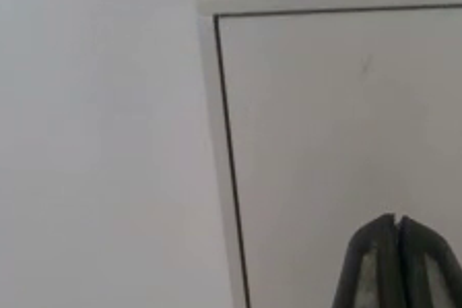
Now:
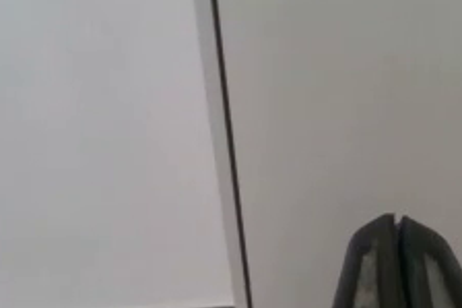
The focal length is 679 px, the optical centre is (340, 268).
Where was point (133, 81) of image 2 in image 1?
[169, 263]
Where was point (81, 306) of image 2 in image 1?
out of view
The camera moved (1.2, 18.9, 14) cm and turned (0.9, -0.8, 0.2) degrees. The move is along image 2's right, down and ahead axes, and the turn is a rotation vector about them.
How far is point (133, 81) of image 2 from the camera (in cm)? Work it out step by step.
Match in image 1: (169, 263)
Lens distortion: small
Corrected for the turn = (169, 263) rotated by (-0.9, 0.8, -0.2) degrees = (179, 274)
Disparity in y = 274 - 81 = 193 px
Pixels from centre = 274 - 268 = 6 px
Depth = (focal length * move down - pixels from centre * move ahead) / disparity = (679 * 18.9 - 6 * 14) / 193 = (12833.1 - 84) / 193 = 12749.1 / 193 = 66.1 cm
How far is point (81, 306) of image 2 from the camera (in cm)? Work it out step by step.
Match in image 1: out of view, so can't triangulate
Estimated depth: about 80.8 cm
